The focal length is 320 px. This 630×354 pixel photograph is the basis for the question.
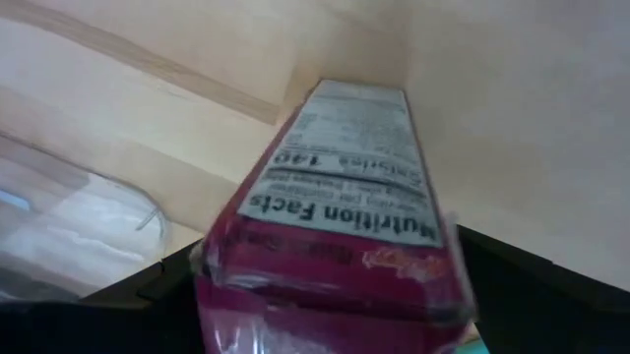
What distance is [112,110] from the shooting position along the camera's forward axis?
6.94 inches

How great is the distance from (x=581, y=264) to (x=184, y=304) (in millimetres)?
211

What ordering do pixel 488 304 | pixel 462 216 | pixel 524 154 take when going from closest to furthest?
pixel 488 304 < pixel 524 154 < pixel 462 216

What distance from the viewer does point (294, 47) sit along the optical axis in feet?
0.471

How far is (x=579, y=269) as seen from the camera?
18.2 centimetres

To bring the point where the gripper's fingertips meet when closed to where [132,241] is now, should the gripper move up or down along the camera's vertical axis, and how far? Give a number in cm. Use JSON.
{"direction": "down", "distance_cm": 2.6}

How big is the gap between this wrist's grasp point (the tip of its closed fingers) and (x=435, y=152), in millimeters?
76

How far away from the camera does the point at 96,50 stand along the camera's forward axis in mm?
160

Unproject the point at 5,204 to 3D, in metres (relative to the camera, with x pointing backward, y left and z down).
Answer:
(-0.231, 0.229, 0.018)

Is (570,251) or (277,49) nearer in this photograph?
(277,49)

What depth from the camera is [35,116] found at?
187mm

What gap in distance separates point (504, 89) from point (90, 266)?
12.21 inches

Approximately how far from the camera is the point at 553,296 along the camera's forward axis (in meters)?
0.063

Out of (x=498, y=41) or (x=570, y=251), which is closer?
(x=498, y=41)

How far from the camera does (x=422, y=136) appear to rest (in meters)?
0.155

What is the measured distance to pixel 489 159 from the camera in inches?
6.14

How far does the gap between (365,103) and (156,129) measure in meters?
0.122

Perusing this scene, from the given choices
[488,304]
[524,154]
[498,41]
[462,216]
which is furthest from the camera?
[462,216]

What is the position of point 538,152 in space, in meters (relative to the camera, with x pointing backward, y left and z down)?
(-0.150, -0.105, -0.013)

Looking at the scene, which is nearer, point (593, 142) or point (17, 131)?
point (593, 142)

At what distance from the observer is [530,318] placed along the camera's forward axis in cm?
7.0

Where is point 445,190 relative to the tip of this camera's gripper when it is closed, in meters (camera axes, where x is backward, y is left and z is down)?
(-0.059, -0.057, -0.014)

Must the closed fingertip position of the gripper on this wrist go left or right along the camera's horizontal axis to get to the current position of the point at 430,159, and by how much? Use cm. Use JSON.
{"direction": "right", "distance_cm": 4.7}

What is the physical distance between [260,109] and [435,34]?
0.286ft

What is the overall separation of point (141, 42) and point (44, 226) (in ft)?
0.586

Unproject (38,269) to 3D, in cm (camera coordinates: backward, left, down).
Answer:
(-26.8, 23.7, 7.6)
